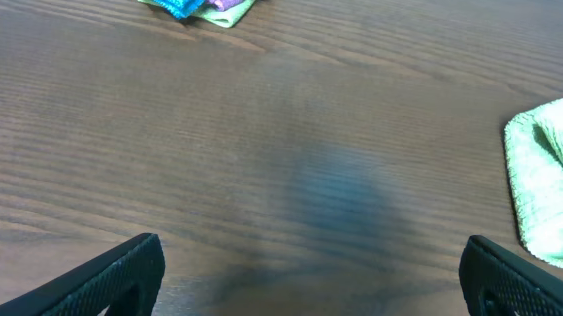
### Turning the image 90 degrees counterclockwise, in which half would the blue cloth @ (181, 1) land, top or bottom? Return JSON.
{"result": "bottom"}

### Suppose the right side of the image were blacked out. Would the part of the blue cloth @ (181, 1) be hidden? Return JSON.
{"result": "no"}

